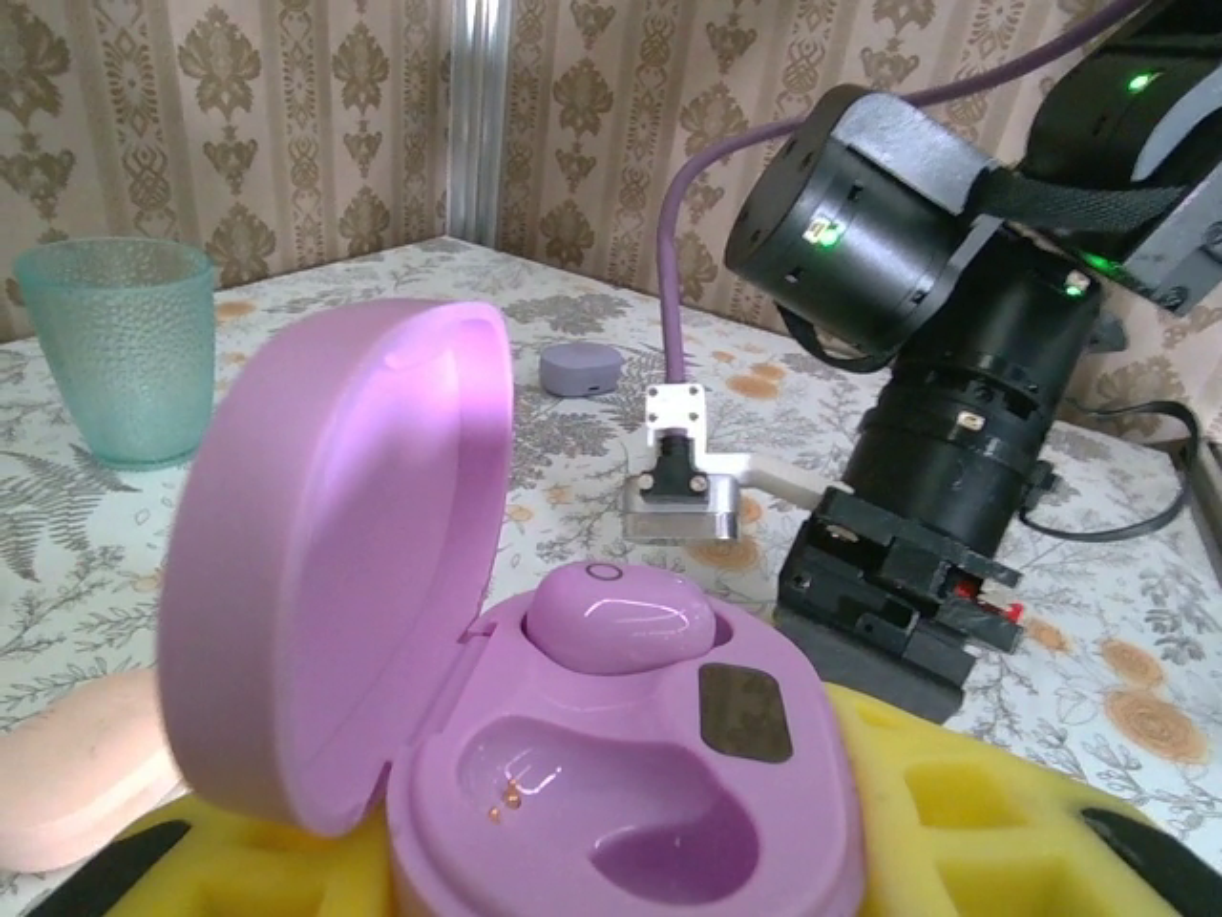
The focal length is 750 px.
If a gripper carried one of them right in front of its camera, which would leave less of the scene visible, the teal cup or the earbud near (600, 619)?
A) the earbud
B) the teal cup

B) the teal cup

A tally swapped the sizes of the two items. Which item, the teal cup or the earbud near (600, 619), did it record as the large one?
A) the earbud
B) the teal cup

A) the earbud

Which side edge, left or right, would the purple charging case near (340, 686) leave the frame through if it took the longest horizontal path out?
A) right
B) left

A) right

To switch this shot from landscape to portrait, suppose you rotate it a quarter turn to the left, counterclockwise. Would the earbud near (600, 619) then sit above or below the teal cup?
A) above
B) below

A) above

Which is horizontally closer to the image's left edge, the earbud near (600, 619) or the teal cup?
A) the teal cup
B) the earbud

A) the teal cup

